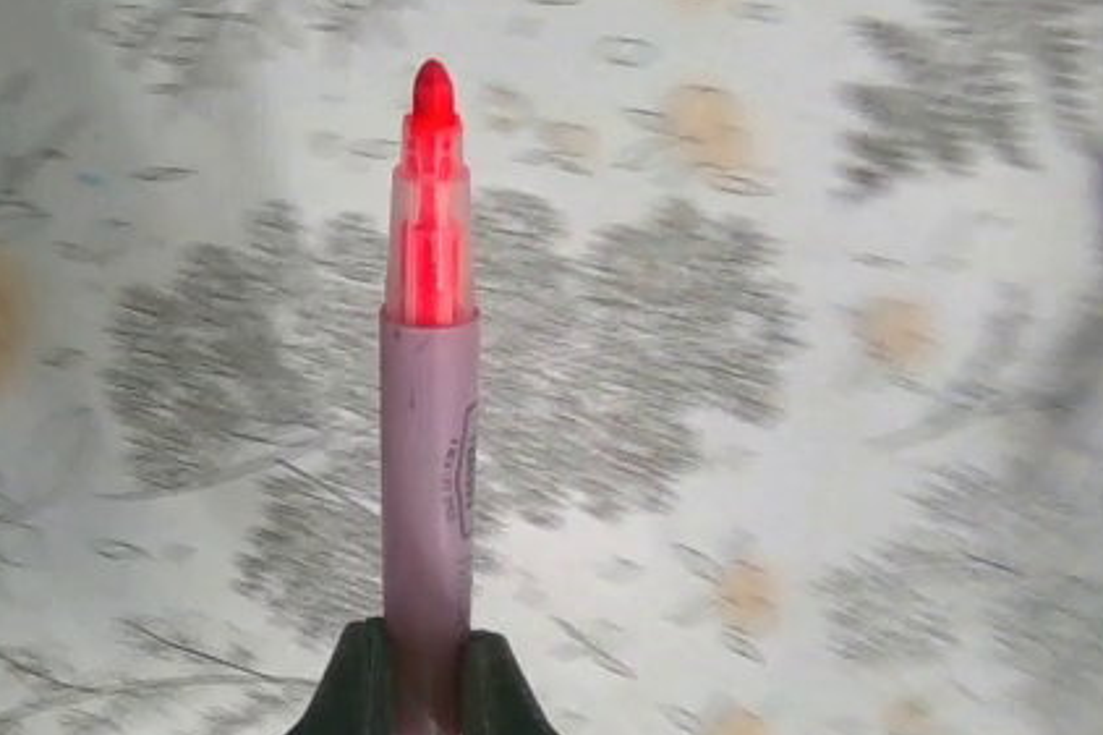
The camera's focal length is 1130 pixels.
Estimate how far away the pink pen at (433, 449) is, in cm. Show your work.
Real size ≈ 1.0 cm
Endpoints: (383, 448), (474, 451)
Apparent size = sqrt((474 - 383)^2 + (451 - 448)^2) = 91 px
Distance from the camera = focal length * real size / apparent size = 1130 * 1.0 / 91 = 12.4 cm
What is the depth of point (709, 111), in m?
0.206
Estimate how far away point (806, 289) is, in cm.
22.1
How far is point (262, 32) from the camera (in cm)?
18.8
